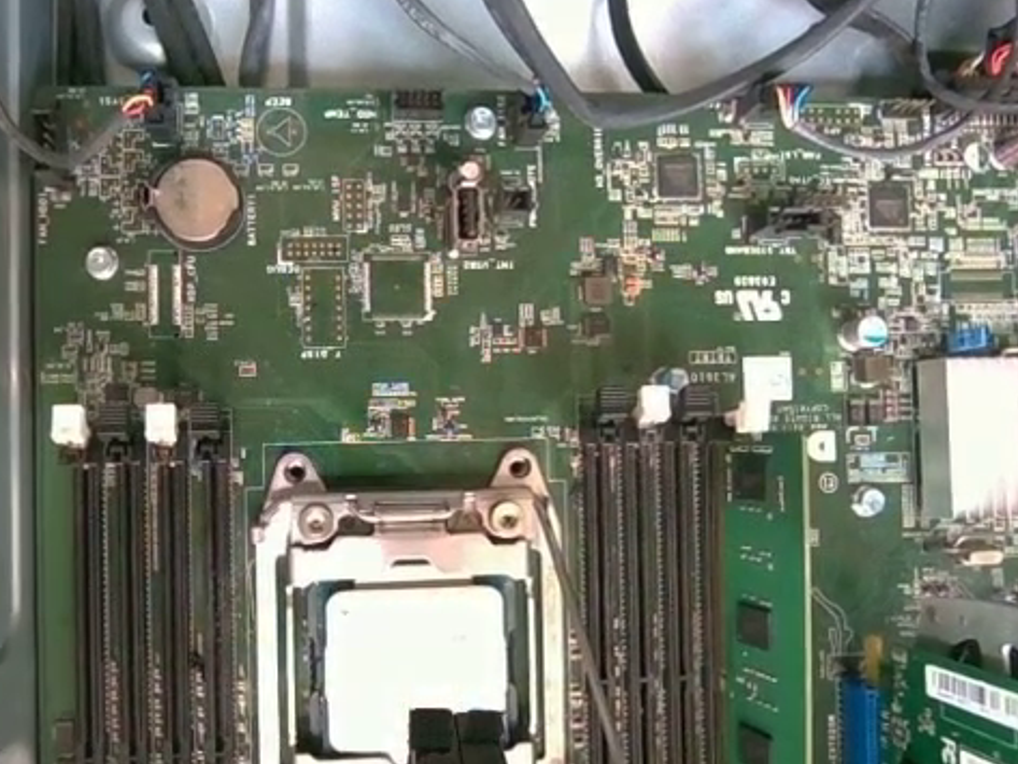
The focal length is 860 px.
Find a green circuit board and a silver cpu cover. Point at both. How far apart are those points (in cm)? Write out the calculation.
Green circuit board: pixel (384, 341), depth: about 21.3 cm
Silver cpu cover: pixel (403, 601), depth: about 20.4 cm
Offset in the image plane: about 6.3 cm
Depth offset = 21.3 - 20.4 = 0.9 cm
Total distance = sqrt(offset in the image plane^2 + depth offset^2) = sqrt(6.3^2 + 0.9^2) = 6.4 cm
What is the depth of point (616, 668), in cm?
21.4
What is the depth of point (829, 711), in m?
0.22
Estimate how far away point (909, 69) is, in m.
0.23
